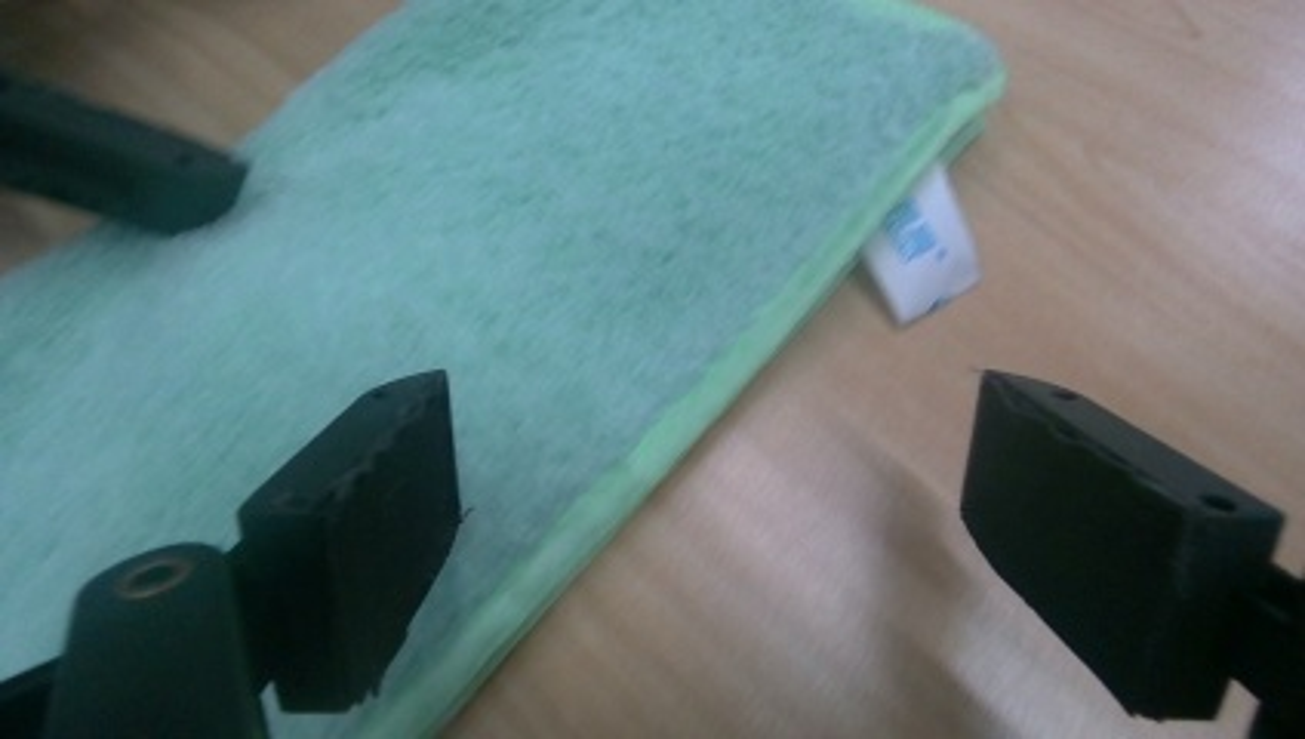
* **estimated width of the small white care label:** 2.1 centimeters
